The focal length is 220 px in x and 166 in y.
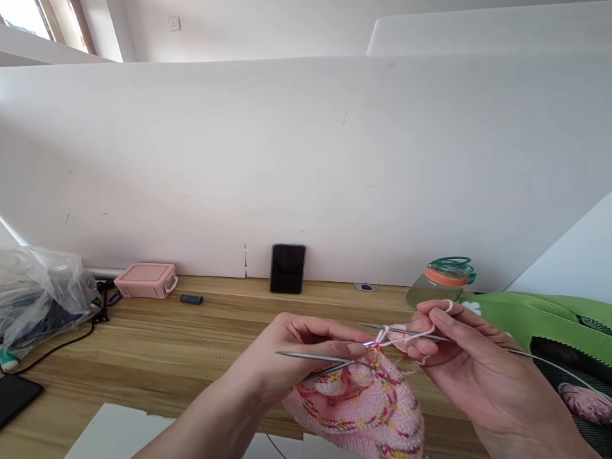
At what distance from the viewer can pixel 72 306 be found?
31.3cm

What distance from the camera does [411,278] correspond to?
0.661m

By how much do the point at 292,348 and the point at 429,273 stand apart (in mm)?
440

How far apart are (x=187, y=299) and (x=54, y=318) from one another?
24.7 centimetres

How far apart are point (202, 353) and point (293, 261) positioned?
0.984 feet

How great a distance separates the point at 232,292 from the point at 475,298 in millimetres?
503

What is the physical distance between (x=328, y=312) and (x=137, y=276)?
450mm

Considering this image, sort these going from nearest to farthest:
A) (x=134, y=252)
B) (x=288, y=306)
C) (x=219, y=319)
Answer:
1. (x=219, y=319)
2. (x=288, y=306)
3. (x=134, y=252)

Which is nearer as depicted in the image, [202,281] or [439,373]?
[439,373]

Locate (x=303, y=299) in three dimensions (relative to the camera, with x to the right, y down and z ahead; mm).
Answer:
(-10, 223, 539)

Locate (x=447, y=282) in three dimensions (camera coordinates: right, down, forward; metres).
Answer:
(0.273, 0.143, 0.525)

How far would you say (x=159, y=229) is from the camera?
693mm

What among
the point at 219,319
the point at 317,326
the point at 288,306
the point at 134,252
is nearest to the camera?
the point at 317,326

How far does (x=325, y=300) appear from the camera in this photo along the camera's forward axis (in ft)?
1.779

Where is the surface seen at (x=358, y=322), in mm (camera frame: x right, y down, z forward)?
(99, 251, 481)

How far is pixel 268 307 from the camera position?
1.620 ft

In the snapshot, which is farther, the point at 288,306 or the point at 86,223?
the point at 86,223

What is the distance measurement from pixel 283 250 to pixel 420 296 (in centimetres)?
32.8

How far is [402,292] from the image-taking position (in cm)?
61.5

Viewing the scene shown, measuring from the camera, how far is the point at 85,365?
0.288 meters

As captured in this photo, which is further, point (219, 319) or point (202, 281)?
point (202, 281)

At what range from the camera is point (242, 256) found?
651mm

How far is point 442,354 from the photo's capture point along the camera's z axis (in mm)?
238
